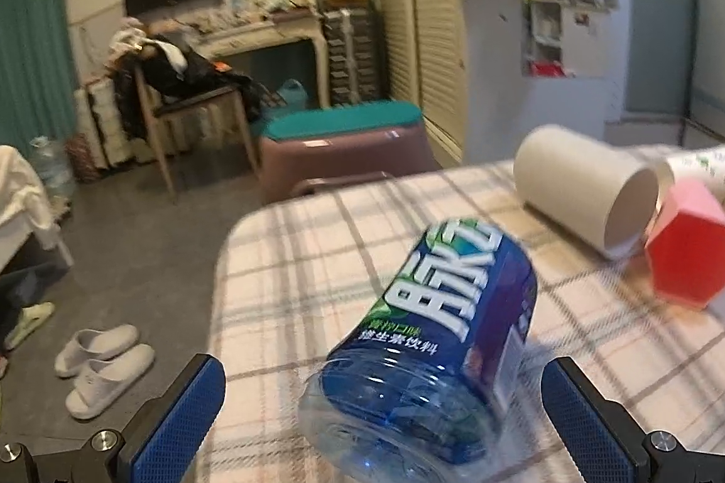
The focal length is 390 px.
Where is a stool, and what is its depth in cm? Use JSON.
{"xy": [310, 152], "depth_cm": 64.1}
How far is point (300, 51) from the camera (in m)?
2.079
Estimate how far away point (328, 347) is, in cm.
20.0
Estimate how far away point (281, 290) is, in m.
0.242
